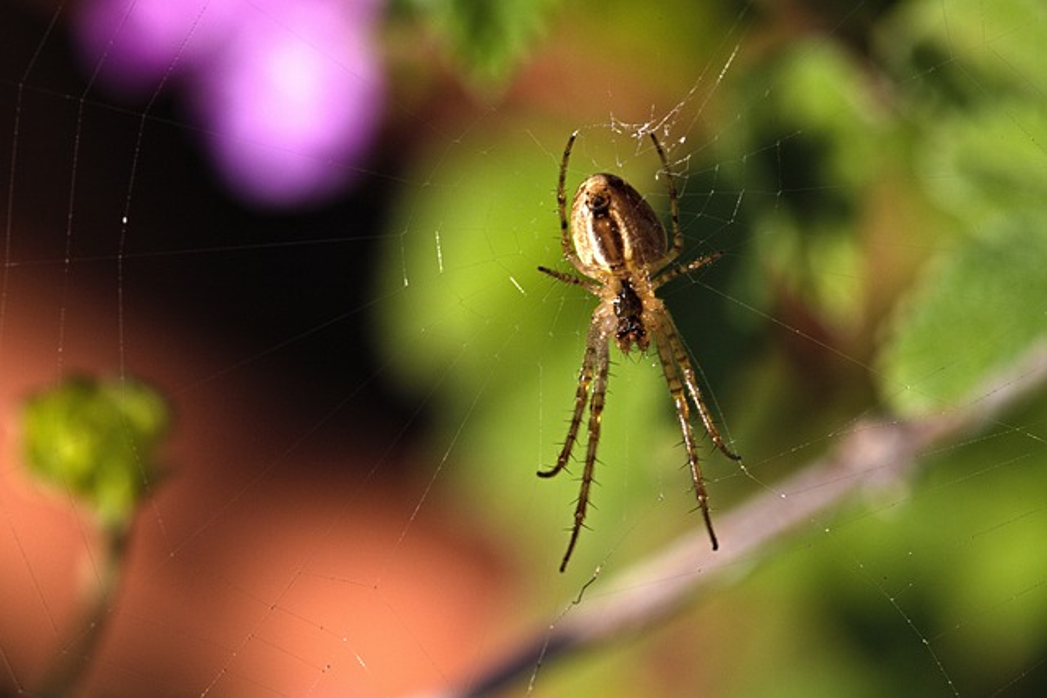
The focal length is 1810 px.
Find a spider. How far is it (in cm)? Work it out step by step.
Location: (627, 311)
Edges: (575, 134), (715, 546)
Size in the image = sqrt((715 - 575)^2 + (546 - 134)^2) = 435 px
True size ≈ 2.5 cm
Depth = focal length * true size / size in the image = 1810 * 2.5 / 435 = 10.4 cm
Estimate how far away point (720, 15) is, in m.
0.092
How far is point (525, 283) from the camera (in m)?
0.096
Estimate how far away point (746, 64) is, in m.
0.089
